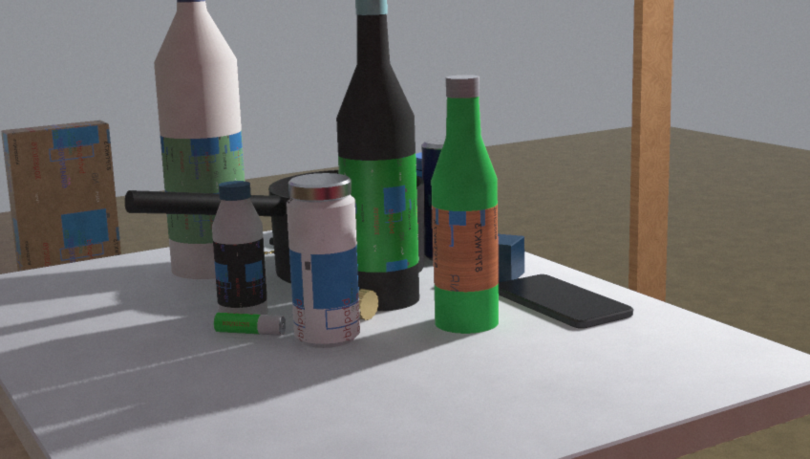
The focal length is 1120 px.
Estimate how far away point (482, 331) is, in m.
1.029
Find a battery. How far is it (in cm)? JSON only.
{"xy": [249, 323], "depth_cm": 103.3}
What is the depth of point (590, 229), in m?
4.726
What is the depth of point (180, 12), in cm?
118.2
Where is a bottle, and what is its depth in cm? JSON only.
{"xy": [464, 218], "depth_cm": 99.9}
